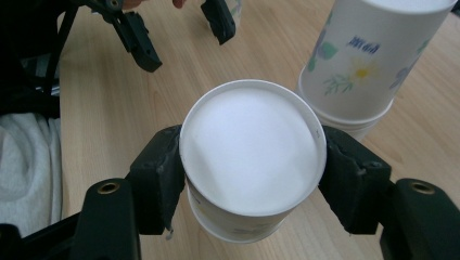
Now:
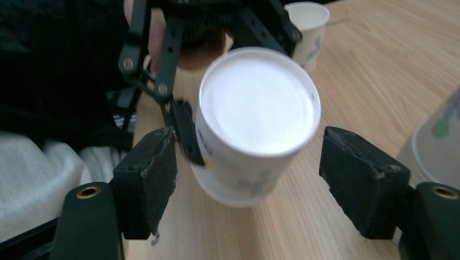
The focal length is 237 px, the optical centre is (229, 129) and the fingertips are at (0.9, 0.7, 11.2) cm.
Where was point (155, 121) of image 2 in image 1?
[84, 78]
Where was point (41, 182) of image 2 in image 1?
out of view
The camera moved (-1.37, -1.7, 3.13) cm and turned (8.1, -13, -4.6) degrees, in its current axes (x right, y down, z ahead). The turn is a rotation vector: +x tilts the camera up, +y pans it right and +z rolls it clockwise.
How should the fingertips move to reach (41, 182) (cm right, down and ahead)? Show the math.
In image 1: out of view, so can't triangulate
Depth: about 23.7 cm
Right of the camera: about -19.0 cm
Down from the camera: about 5.4 cm
Offset = (right, down, depth) - fingertips = (-19.0, 5.4, 23.7) - (0.9, 0.7, 11.2) = (-19.9, 4.7, 12.5) cm
Between the fingers? no
